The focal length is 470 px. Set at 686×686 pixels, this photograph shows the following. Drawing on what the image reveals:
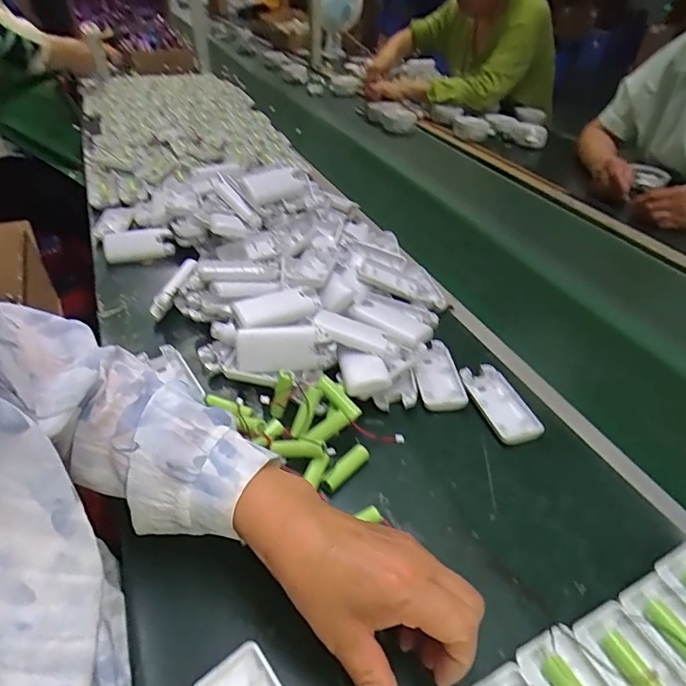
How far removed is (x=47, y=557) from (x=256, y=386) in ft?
0.820

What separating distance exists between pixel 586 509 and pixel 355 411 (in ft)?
0.698

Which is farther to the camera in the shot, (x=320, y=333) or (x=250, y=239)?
(x=250, y=239)

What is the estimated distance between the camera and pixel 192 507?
30.9 centimetres

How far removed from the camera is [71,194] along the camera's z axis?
1.186 metres

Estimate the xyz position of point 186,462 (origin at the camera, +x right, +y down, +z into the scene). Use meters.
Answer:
(-0.104, 0.080, 0.311)

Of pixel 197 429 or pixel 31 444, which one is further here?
pixel 197 429

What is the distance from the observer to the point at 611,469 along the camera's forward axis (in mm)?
424

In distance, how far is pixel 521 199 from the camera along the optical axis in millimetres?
929

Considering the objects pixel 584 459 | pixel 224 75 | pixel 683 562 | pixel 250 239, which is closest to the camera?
pixel 683 562

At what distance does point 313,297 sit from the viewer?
1.658 ft

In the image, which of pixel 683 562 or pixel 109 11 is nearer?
pixel 683 562

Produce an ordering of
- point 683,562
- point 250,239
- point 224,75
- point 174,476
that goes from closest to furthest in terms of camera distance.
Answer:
point 174,476 < point 683,562 < point 250,239 < point 224,75

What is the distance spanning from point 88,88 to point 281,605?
4.363 feet

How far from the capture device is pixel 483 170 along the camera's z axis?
3.410 feet

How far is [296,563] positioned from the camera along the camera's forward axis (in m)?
0.276

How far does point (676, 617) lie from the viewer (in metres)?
0.322

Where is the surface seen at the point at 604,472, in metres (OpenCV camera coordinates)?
(0.236, 0.117, 0.422)

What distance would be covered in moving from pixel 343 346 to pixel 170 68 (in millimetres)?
1199

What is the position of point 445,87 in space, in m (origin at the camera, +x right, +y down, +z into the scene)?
(0.257, -0.641, 1.173)

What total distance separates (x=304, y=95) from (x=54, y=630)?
1.356m

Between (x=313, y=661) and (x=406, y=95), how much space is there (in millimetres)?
1252

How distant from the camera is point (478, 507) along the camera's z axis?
1.296ft
